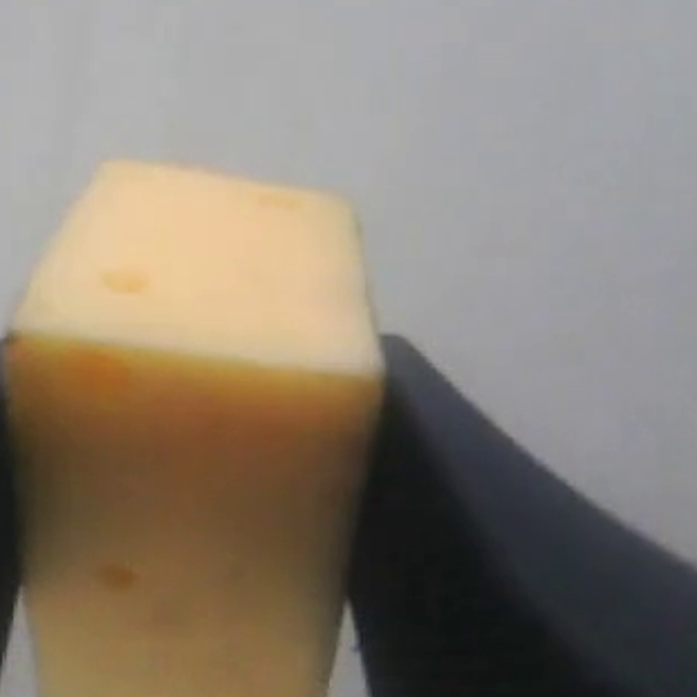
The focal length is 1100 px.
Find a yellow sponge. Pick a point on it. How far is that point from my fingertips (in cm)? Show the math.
Where the fingertips would meet: at (201, 501), depth: about 12.0 cm
Yellow sponge: at (191, 572), depth: about 10.8 cm
Ahead = object depth - fingertip depth = 10.8 - 12.0 = -1.2 cm
Right of the fingertips: about -0.1 cm
Down from the fingertips: about 0.4 cm
Straight-line distance = sqrt(ahead^2 + right^2 + down^2) = sqrt((-1.2)^2 + (-0.1)^2 + 0.4^2) = 1.3 cm
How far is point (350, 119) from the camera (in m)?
0.250
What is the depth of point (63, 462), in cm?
10.5
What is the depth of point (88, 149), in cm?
24.1
